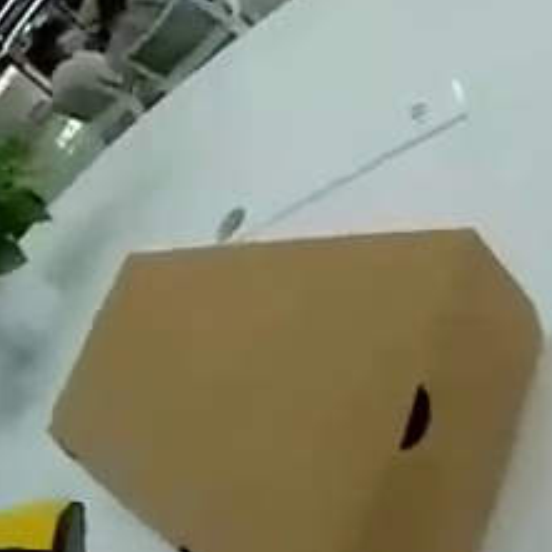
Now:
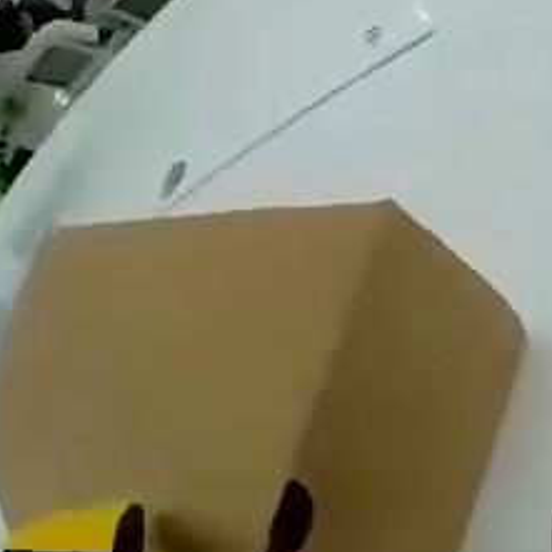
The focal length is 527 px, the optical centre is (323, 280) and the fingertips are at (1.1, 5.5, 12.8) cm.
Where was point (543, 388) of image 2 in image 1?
out of view
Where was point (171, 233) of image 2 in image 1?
[257, 255]
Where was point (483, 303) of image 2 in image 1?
[528, 318]
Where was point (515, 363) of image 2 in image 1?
[542, 362]
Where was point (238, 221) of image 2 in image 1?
[328, 244]
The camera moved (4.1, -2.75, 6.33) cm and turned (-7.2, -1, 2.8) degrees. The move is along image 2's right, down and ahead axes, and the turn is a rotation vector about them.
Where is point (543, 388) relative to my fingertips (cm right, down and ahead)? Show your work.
Match in image 1: out of view, so can't triangulate
Estimated depth ≈ 16.6 cm
Right of the camera ≈ 7.5 cm
Down from the camera ≈ 3.7 cm
From the fingertips = (right, down, depth) − fingertips = (7.5, 3.7, 16.6) − (1.1, 5.5, 12.8) = (6.4, -1.8, 3.8) cm
Would the fingertips close on that exact spot? no
